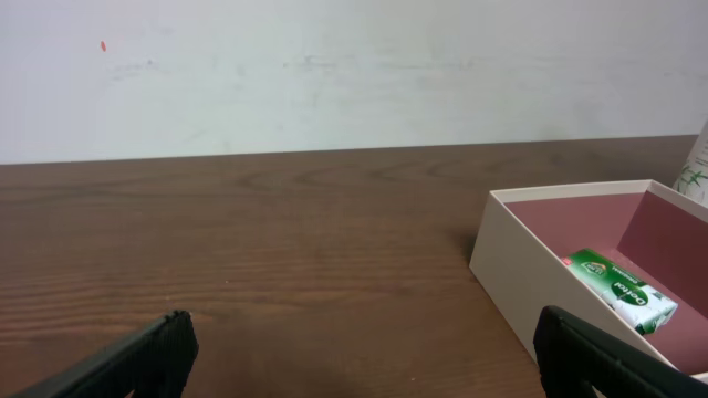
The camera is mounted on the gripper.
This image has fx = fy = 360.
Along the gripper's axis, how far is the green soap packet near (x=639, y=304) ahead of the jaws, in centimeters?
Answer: 15.0 cm
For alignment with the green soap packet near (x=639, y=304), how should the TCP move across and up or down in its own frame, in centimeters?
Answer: 22.9 cm to the right, 13.0 cm down
